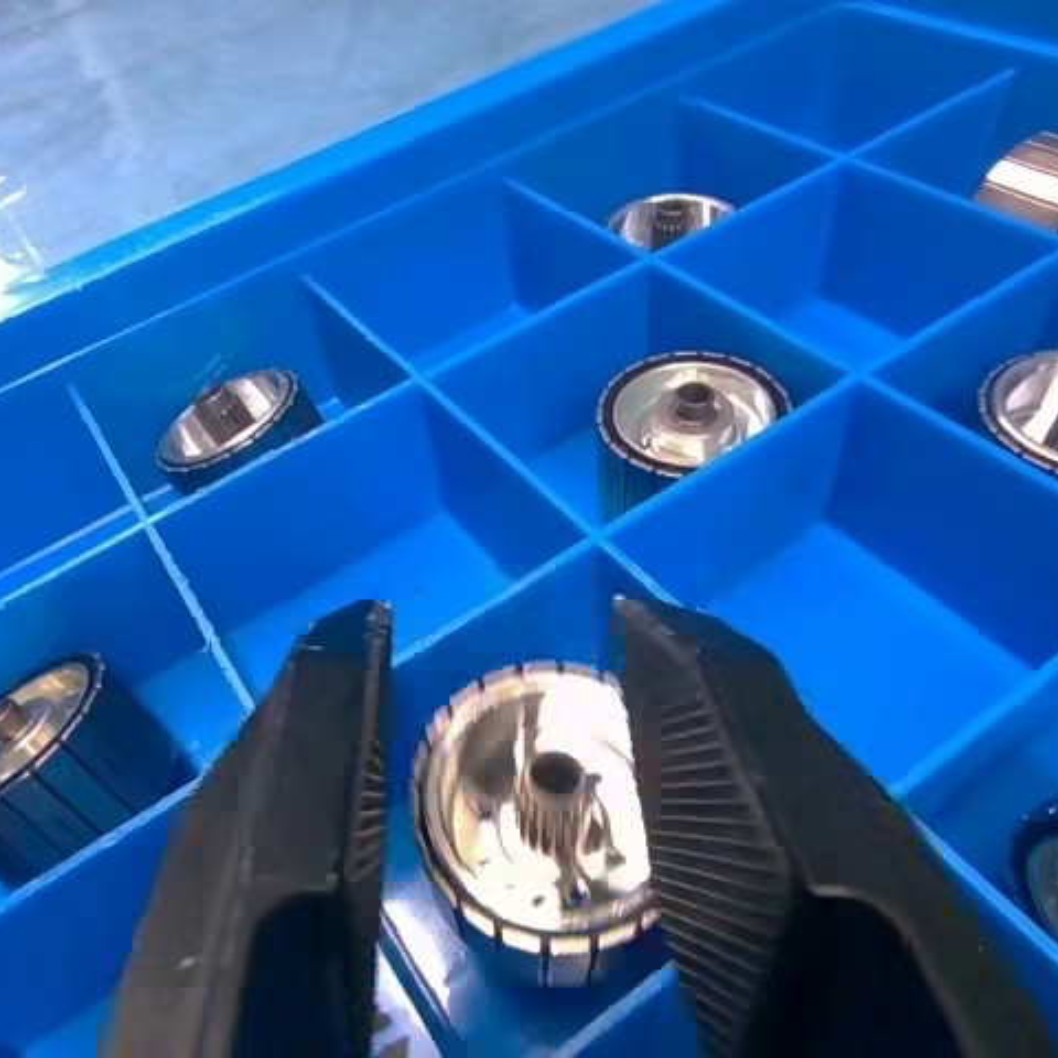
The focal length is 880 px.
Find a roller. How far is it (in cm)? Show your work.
Pixel: (541, 821)
Edges: (505, 669), (556, 986)
Size in the image = √((556 − 505)² + (986 − 669)²) = 321 px
True size ≈ 4.3 cm
Depth = focal length × true size / size in the image = 880 × 4.3 / 321 = 11.8 cm
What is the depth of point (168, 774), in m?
0.16
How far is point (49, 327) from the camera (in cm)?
18.2
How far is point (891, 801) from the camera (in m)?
0.06
